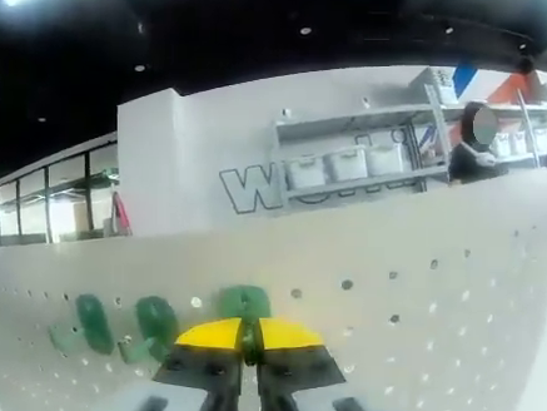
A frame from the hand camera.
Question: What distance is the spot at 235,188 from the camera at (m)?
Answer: Approximately 2.65 metres.

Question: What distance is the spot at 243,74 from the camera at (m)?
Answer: Approximately 2.63 metres.

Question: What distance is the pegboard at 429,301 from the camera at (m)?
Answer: Approximately 0.12 metres.

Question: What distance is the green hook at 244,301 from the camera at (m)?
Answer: Approximately 0.13 metres.

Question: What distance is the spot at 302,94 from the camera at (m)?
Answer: Approximately 2.63 metres.

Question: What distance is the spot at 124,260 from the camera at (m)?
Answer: Approximately 0.13 metres.

